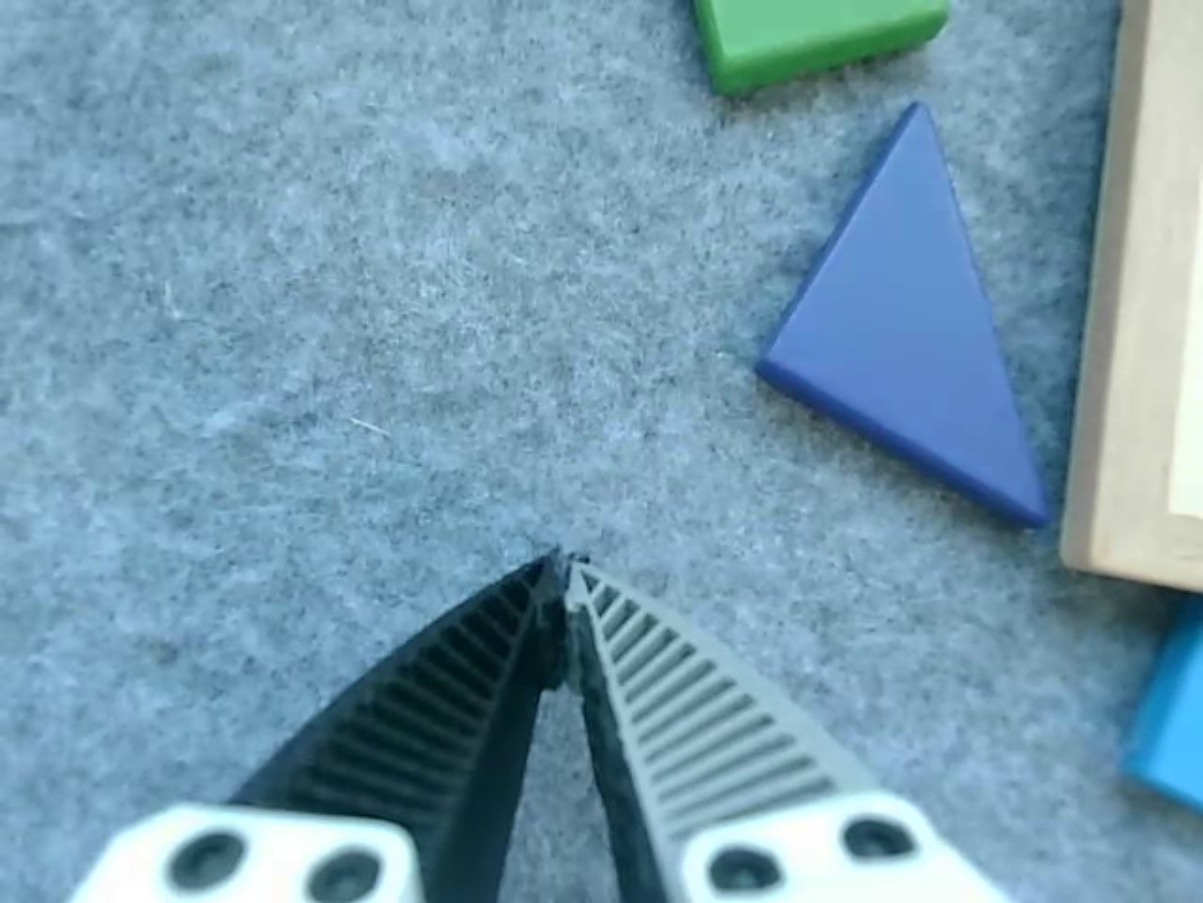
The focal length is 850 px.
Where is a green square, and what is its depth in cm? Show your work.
Pixel: (811, 31)
Opposite edges: (703, 47), (914, 47)
Size in the image = 914 - 703 = 211 px
Physical size ≈ 3.2 cm
Distance from the camera = focal length × physical size / size in the image = 850 × 3.2 / 211 = 12.9 cm
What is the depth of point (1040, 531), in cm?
12.7
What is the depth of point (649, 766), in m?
0.085
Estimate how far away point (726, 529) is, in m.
0.130
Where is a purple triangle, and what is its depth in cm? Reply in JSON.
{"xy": [910, 320], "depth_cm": 12.1}
